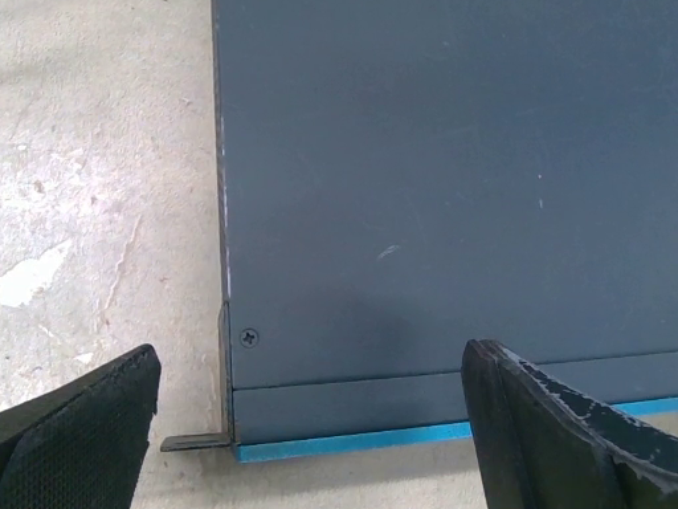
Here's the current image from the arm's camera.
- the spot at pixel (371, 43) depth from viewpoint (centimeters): 20.3
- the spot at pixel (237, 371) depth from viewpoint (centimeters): 16.3
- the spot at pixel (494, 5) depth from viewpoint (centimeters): 22.0
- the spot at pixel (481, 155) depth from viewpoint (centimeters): 20.2
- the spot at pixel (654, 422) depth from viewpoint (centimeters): 23.9
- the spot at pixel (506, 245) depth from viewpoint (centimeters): 19.5
